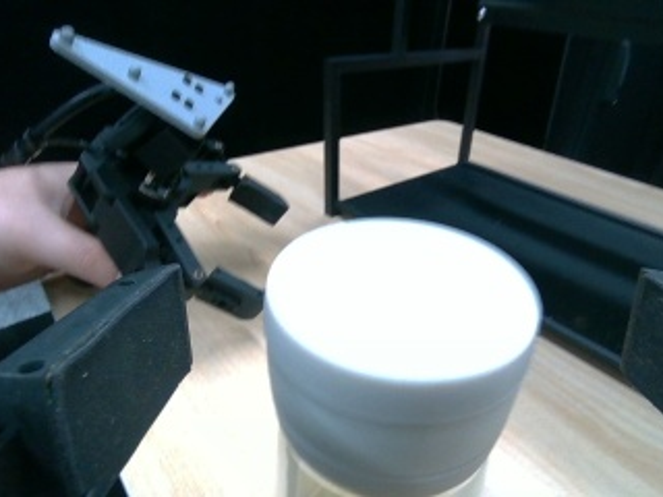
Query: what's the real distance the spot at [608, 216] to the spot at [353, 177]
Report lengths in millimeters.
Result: 249
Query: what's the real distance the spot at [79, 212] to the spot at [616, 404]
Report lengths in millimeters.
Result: 317
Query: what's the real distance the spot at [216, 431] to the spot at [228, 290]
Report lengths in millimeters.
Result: 80
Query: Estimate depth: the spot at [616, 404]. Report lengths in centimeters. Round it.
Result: 23
